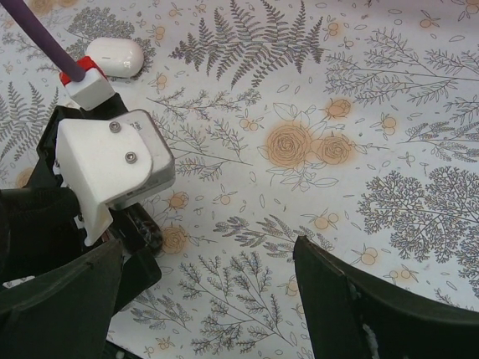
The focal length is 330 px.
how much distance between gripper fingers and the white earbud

27.6cm.

